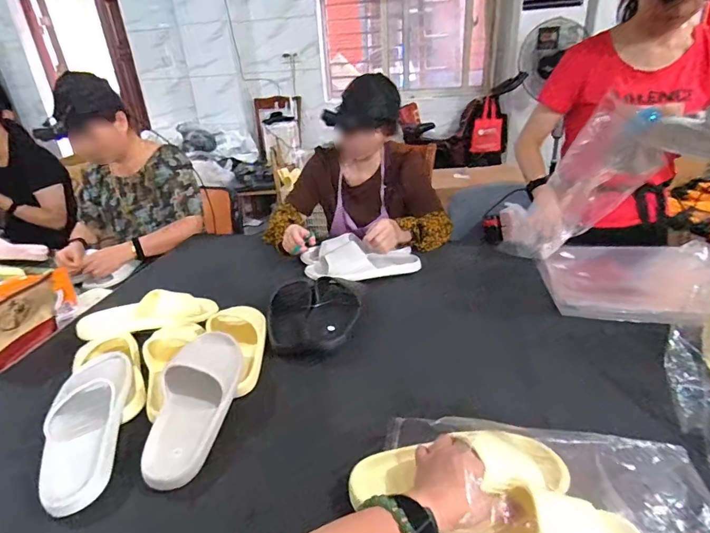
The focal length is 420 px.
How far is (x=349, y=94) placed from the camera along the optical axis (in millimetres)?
1154

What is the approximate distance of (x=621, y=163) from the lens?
3.147 ft

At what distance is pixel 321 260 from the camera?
1059 millimetres

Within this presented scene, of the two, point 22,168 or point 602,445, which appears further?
point 22,168

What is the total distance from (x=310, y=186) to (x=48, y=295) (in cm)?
78.8

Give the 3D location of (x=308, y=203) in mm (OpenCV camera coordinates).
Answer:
(-155, -212, 1399)

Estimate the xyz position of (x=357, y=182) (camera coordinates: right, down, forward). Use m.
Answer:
(0.008, -0.267, 1.320)

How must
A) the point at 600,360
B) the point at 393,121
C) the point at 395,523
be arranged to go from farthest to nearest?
1. the point at 393,121
2. the point at 600,360
3. the point at 395,523

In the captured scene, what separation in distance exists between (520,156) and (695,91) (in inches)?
16.10

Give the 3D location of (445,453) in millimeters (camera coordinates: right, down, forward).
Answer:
(105, 216, 481)

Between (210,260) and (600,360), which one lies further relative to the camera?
(210,260)

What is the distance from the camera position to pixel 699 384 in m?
0.600

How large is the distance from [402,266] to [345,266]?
137 millimetres

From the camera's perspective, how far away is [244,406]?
0.655m

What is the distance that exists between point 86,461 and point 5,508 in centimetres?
9.1

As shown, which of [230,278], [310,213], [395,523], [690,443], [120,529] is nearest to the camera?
[395,523]

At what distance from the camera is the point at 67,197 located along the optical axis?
1782mm

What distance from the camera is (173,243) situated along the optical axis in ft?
4.457

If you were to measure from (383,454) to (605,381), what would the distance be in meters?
0.383

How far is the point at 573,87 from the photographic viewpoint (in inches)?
38.27

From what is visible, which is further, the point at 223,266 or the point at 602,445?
the point at 223,266

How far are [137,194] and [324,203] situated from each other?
0.641 m

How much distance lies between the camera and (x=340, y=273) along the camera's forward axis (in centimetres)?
98.0
